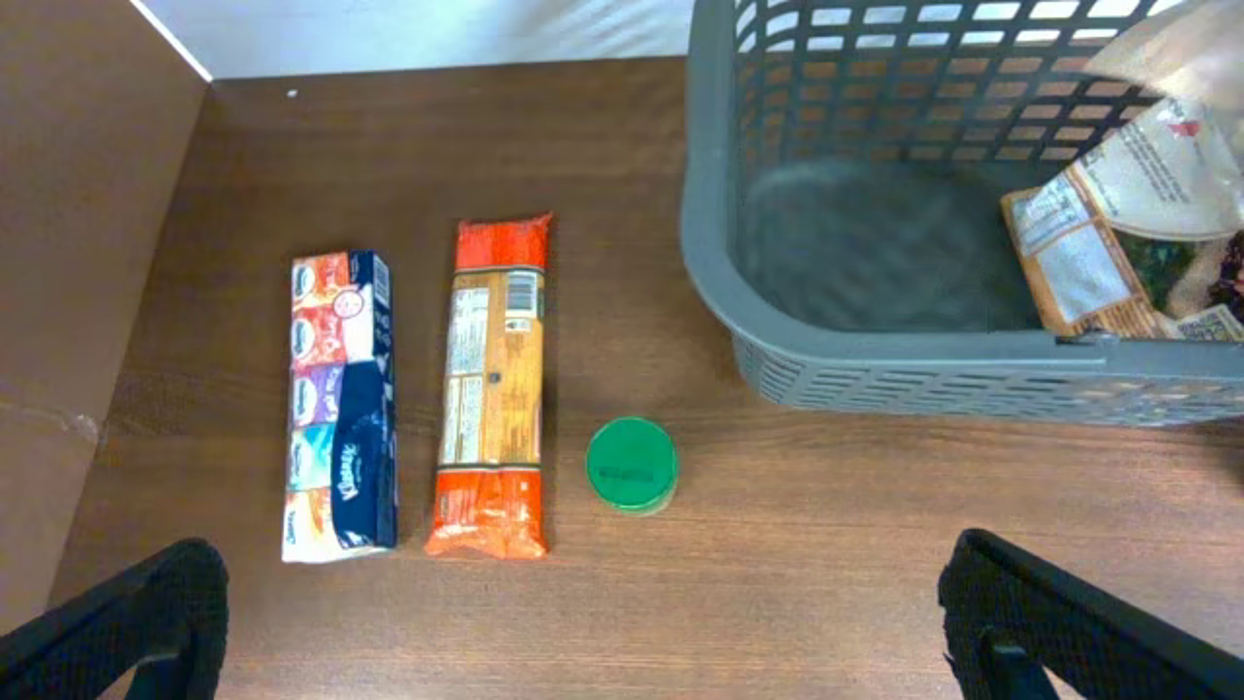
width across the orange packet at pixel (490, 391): 0.086 m
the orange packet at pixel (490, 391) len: 0.296 m
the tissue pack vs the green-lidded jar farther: The tissue pack
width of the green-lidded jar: 0.065 m
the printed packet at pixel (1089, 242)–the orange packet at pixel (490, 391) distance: 0.472 m
